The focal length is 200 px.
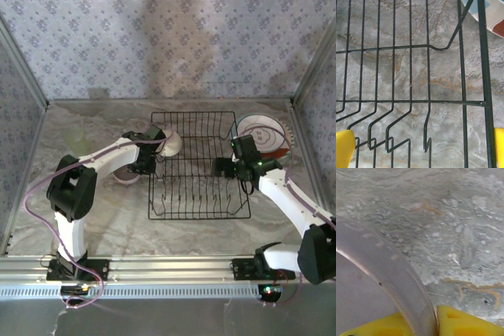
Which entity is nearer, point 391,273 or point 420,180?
point 391,273

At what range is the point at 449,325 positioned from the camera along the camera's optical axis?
0.07m

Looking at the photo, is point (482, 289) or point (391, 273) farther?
point (482, 289)

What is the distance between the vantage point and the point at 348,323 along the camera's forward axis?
122mm

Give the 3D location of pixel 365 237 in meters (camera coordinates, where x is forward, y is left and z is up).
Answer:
(0.071, 0.020, 0.005)

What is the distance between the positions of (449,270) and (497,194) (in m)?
0.06

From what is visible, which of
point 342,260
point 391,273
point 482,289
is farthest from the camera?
point 482,289

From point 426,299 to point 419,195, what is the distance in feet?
0.24

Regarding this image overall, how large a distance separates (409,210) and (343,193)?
4.8cm

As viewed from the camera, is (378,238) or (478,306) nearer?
(378,238)

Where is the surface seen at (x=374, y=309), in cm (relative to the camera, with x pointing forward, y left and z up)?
(11.6, 2.6, -3.3)

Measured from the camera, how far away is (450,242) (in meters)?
0.13

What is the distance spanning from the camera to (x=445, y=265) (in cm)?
13.4

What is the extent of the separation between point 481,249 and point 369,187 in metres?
0.09

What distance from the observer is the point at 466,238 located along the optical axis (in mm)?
127

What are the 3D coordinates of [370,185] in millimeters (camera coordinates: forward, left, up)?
(129, 33, 44)

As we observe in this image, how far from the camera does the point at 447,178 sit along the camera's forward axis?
0.12 metres

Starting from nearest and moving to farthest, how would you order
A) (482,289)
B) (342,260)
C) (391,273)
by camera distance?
1. (391,273)
2. (342,260)
3. (482,289)

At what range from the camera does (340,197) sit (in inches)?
5.30

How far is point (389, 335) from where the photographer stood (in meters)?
0.07

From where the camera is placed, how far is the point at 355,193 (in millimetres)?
132

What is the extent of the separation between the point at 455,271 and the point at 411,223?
0.146 feet

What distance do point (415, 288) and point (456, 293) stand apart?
7.1 cm
